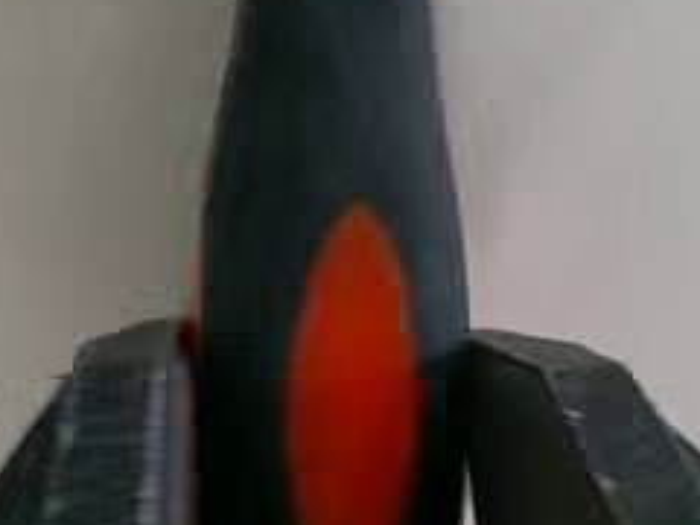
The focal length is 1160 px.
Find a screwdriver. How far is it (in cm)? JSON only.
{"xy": [333, 266], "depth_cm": 9.0}
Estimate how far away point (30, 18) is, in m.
0.111
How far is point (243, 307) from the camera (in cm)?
9.1
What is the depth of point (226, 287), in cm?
9.3
